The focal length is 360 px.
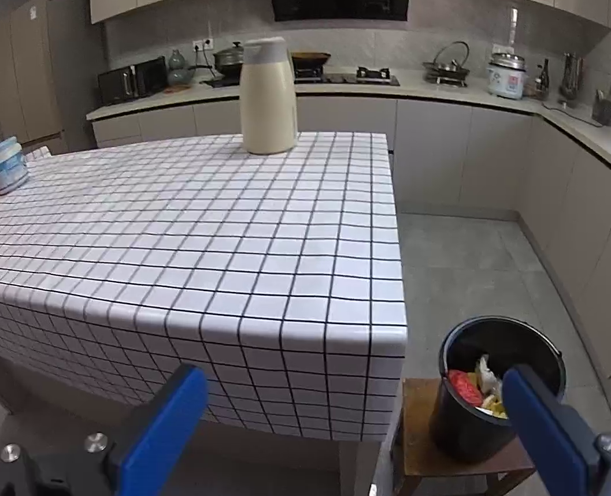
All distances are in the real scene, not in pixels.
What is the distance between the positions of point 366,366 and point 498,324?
0.394m

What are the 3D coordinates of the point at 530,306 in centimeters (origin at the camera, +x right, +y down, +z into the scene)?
(112.3, 28.7, 148.7)

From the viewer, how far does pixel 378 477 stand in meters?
0.940

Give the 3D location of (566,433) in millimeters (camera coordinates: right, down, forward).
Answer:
(66, 48, 63)

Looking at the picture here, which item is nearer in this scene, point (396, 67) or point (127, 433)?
point (127, 433)

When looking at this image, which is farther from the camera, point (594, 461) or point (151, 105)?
point (151, 105)

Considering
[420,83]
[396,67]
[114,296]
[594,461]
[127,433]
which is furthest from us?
[396,67]

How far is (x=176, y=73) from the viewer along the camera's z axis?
224.3 centimetres

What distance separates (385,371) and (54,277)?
529 millimetres

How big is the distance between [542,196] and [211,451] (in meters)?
2.067

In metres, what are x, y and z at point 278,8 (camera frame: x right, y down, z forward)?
(-0.231, -1.588, 1.946)

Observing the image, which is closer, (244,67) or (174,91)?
(244,67)

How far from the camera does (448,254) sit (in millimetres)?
1874

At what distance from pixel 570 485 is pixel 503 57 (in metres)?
2.248

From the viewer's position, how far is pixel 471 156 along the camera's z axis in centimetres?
191.0

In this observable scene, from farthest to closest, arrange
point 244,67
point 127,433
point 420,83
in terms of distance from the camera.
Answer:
point 420,83, point 244,67, point 127,433

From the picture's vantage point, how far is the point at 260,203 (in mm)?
619

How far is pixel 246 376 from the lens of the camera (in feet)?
1.318

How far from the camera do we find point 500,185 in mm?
1985

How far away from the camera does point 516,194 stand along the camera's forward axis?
78.51 inches

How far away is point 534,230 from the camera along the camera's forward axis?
5.906ft

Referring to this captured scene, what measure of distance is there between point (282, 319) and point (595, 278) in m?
1.528

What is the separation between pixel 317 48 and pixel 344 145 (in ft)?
5.737
